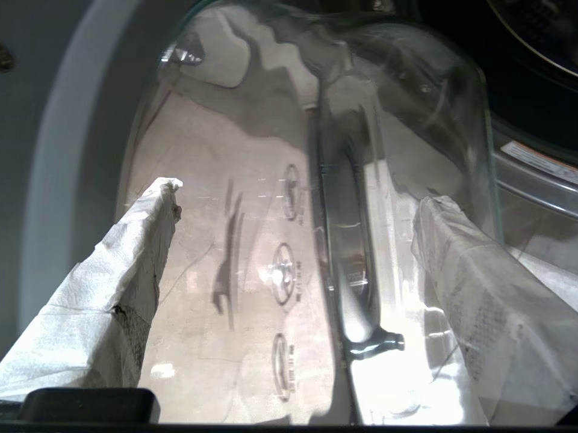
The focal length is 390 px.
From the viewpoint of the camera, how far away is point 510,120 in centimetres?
48.6

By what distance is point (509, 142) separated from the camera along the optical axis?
0.498 metres

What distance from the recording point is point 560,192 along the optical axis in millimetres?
499

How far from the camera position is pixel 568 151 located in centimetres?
46.2

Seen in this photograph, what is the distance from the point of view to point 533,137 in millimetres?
476

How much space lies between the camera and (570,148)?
0.461 meters
